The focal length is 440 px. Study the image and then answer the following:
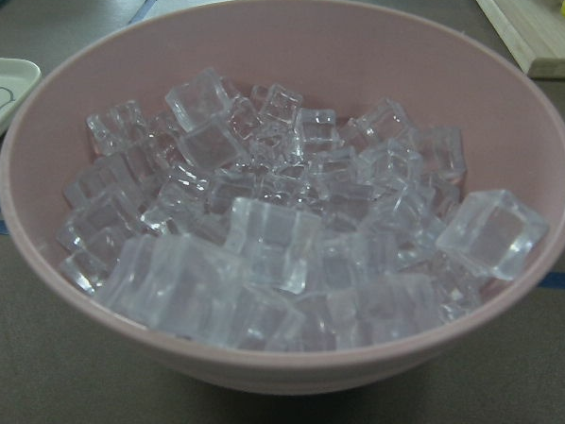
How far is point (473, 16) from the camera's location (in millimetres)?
440

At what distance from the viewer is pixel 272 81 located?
0.24 metres

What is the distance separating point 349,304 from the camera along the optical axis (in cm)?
12.3

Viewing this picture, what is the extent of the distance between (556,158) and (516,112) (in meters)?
0.04

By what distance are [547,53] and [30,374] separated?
41.8cm

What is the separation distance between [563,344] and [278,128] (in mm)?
168

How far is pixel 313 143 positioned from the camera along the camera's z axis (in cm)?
21.0

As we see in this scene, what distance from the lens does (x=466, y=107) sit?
0.21 m

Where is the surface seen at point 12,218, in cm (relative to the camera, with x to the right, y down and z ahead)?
(-7.4, 0.2, 12.1)

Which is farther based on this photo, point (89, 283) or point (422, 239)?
point (422, 239)

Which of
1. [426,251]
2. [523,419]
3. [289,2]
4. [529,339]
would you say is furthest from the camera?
[289,2]

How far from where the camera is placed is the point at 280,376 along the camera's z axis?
0.10 meters

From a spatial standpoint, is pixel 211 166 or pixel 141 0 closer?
pixel 211 166

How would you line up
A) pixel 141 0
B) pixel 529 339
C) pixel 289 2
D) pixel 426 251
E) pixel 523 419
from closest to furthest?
pixel 426 251, pixel 523 419, pixel 529 339, pixel 289 2, pixel 141 0

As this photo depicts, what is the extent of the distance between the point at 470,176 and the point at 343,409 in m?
0.12

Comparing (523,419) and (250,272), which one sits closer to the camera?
(250,272)

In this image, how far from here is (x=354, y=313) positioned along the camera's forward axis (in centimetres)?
12.2

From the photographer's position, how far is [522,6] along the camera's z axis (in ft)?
1.38

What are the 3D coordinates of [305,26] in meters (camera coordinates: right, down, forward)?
(0.012, -0.099, 0.235)

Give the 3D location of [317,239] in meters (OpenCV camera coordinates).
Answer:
(0.011, 0.008, 0.131)

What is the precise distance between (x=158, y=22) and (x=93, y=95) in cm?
5.2

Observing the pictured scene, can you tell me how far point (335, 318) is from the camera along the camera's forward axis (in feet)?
0.40

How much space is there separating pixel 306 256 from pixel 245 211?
0.074ft
